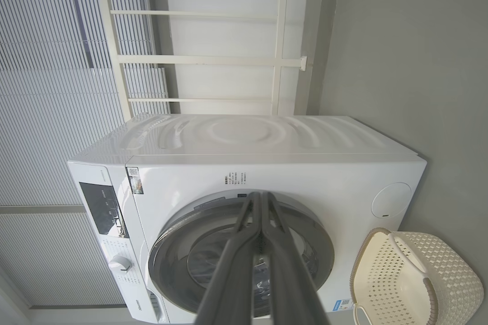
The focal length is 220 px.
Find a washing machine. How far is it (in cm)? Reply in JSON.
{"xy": [167, 175], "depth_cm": 47.4}
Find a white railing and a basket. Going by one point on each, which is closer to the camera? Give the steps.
White railing: at (232, 62), depth ≈ 124.1 cm
Basket: at (415, 283), depth ≈ 59.3 cm
Compare the depths: 59.3 < 124.1
Closer to the camera: basket
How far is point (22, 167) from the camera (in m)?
1.367
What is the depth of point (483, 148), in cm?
41.2
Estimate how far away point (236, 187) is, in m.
0.503
